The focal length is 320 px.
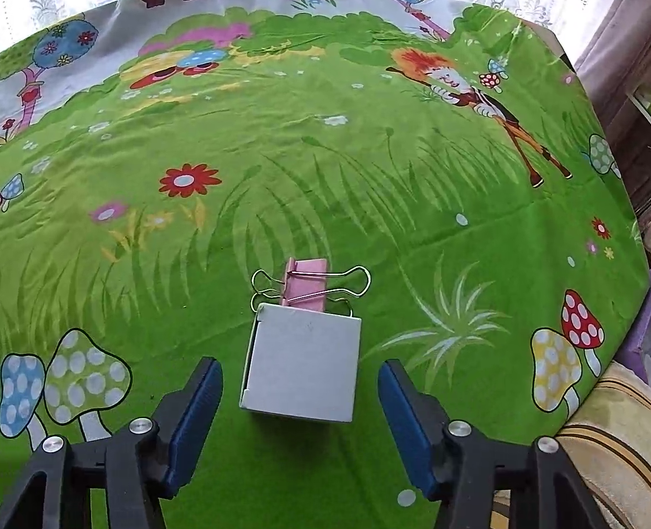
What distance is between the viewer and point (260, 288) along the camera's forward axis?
16.7 cm

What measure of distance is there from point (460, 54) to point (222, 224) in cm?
45.2

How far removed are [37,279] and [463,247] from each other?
0.915ft

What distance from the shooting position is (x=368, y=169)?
0.222 metres

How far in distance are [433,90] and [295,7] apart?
0.800 feet

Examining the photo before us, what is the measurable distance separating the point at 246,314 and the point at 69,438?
0.119 meters

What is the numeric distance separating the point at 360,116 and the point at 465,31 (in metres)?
0.332

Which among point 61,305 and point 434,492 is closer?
point 434,492

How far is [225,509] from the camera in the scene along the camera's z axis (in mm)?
110

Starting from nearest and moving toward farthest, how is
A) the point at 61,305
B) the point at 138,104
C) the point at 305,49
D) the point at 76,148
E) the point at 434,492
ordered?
the point at 434,492 → the point at 61,305 → the point at 76,148 → the point at 138,104 → the point at 305,49

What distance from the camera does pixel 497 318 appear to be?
0.593ft

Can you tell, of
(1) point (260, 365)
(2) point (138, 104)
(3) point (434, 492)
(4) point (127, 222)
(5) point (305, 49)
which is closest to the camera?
(3) point (434, 492)

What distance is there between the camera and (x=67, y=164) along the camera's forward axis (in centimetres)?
18.9

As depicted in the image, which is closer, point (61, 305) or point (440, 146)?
point (61, 305)

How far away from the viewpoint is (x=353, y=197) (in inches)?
8.10

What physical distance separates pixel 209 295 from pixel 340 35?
38.0 cm

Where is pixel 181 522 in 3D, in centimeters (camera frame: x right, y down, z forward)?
(-6.3, 11.8, 10.1)

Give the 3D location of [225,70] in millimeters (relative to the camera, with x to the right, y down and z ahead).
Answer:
(-96, -198, 273)

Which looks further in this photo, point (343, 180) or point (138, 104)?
point (138, 104)

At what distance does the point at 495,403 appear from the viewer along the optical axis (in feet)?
0.506

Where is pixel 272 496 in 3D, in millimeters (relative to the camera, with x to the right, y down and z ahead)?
(-22, 104, 117)

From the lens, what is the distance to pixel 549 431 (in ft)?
0.486

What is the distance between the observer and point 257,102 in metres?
0.247
